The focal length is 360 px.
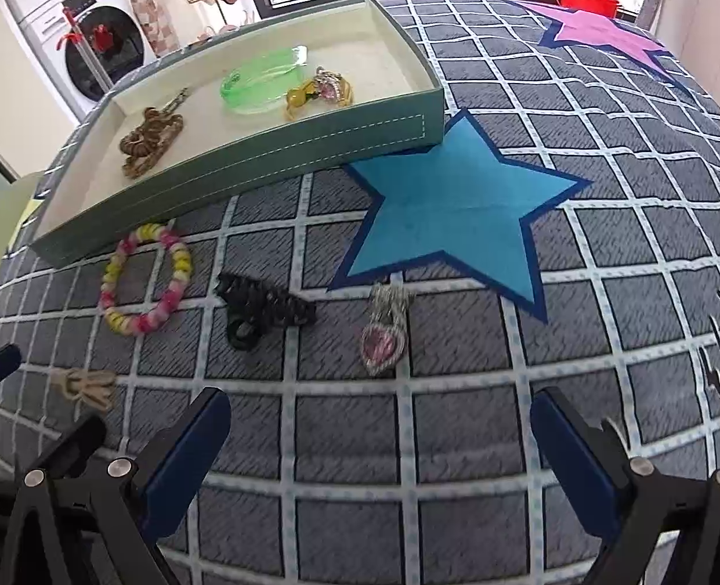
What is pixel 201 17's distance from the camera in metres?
1.298

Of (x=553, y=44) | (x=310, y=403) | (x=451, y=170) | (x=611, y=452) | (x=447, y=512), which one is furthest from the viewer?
(x=553, y=44)

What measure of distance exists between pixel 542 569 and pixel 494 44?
341 millimetres

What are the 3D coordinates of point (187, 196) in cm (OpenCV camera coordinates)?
(-9.6, -5.3, 17.7)

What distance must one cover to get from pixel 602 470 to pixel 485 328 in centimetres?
7.6

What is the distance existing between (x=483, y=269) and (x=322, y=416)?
0.086 meters

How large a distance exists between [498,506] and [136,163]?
0.995ft

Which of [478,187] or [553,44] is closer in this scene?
[478,187]

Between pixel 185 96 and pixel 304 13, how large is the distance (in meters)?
0.135

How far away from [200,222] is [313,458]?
13.8 cm

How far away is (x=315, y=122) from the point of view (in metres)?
0.154

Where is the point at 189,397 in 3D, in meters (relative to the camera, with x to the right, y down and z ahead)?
(-0.074, 0.045, 0.136)

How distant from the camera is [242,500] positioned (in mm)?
113

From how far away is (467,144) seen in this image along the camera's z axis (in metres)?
0.176

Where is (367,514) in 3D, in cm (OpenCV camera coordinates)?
(0.2, 7.6, 10.5)

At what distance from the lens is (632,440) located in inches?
3.76

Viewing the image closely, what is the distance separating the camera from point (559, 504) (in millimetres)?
93

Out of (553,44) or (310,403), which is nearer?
(310,403)

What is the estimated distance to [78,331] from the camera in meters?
0.167

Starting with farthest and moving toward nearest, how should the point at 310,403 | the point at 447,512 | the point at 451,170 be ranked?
the point at 451,170 → the point at 310,403 → the point at 447,512

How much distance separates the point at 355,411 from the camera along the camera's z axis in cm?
12.3

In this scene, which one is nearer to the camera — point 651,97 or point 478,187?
point 478,187

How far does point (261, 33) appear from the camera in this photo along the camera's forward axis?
26.2cm
